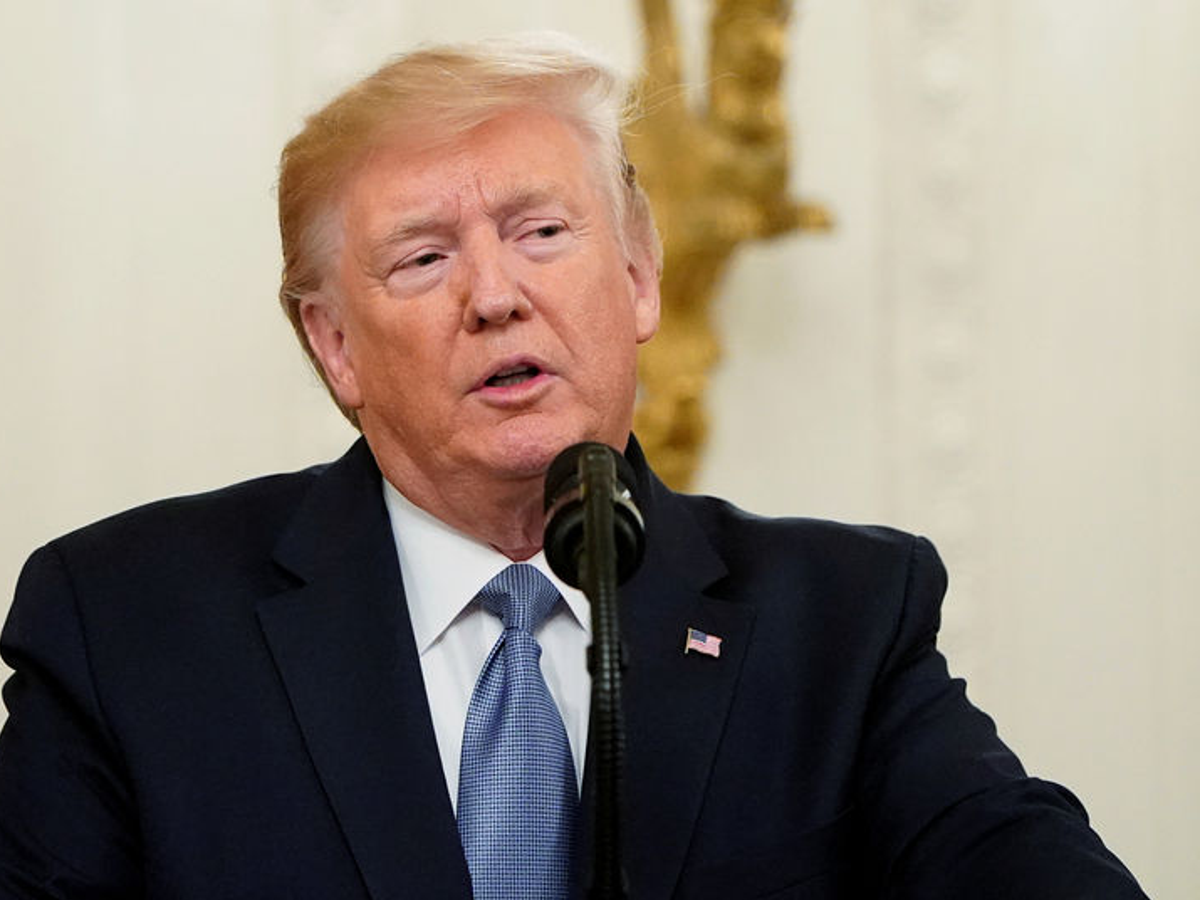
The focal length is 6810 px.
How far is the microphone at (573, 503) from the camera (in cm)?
337.2
